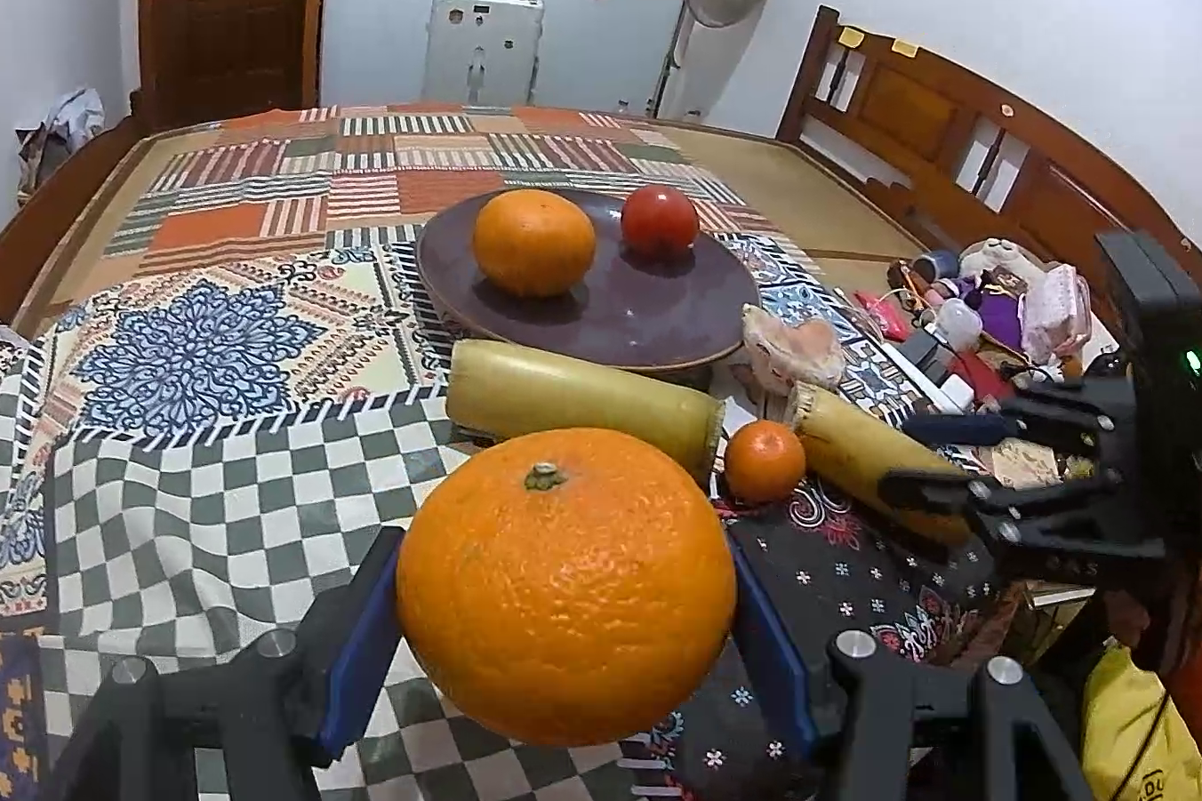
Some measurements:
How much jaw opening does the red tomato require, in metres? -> I'd estimate 0.048 meters.
